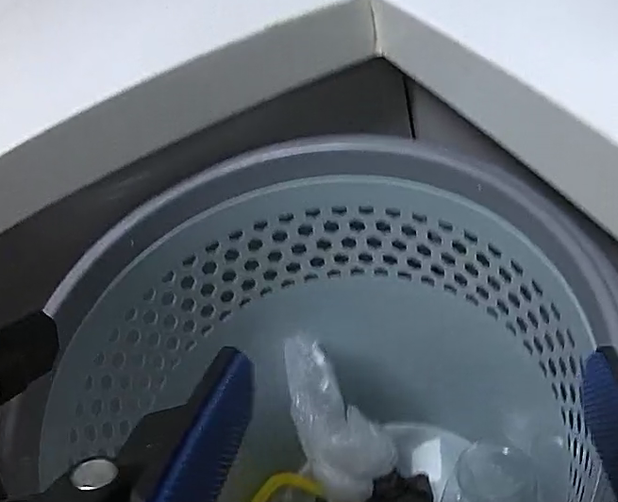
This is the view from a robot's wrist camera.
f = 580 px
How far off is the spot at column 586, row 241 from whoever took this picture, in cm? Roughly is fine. 20 cm.
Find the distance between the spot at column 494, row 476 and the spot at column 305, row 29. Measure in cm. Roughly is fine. 30 cm.
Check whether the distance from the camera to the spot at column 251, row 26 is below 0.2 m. No.
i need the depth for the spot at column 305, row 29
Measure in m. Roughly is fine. 0.26 m.
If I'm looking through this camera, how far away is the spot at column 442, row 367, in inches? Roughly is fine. 14 in.
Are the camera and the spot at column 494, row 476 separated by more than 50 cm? No.
